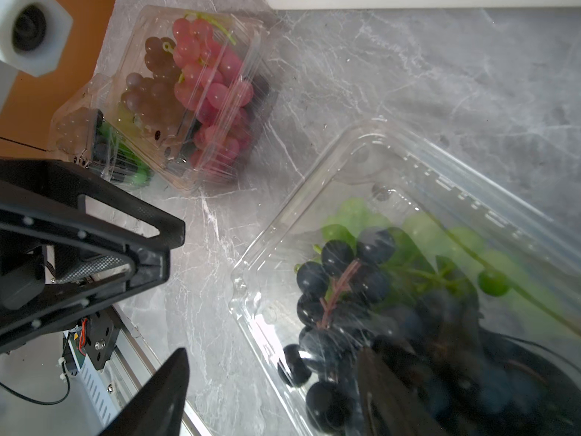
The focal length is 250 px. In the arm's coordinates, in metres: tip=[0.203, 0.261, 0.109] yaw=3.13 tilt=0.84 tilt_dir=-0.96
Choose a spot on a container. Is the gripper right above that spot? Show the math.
Container: at (492, 311)
Going straight down, the gripper lands at: (314, 339)
Gap right in the picture ~ 0.078 m
Gap up in the picture ~ 0.012 m
Picture right, in the arm's axes = (cos(yaw), sin(yaw)) = (cos(3.13), sin(3.13)) = (-1.000, 0.012)
Picture up, in the arm's axes = (-sin(yaw), cos(yaw)) = (-0.012, -1.000)
Move = gap right * picture right + gap up * picture up = 0.078 * (-1.000, 0.012) + 0.012 * (-0.012, -1.000) = (-0.078, -0.011) m
Target = tip + move = (0.203, 0.261) + (-0.078, -0.011) = (0.125, 0.250) m
Length of the move = sqrt((-0.078)**2 + (-0.011)**2) = 0.079 m
Lined up (within 0.02 m)? 0.079 >= 0.02, so no
